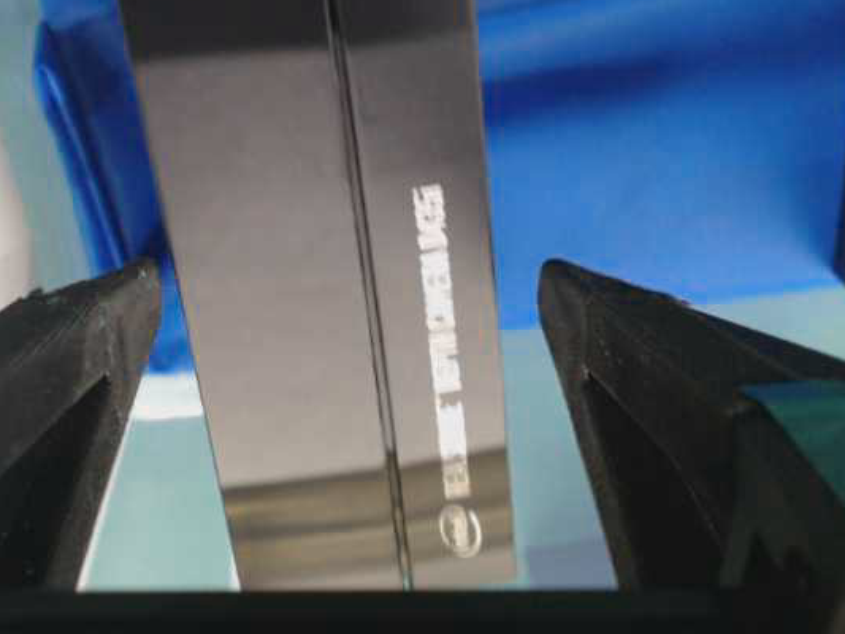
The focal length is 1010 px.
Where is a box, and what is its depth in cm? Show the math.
Location: (321, 271)
Edge pixels: (172, 240), (488, 215)
Span in pixels = sqrt((488 - 172)^2 + (240 - 215)^2) = 317 px
Actual span: about 5.2 cm
Depth = focal length * actual span / span in pixels = 1010 * 5.2 / 317 = 16.6 cm
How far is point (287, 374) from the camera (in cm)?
17.5
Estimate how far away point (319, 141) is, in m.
0.159
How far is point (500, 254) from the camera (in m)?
0.270
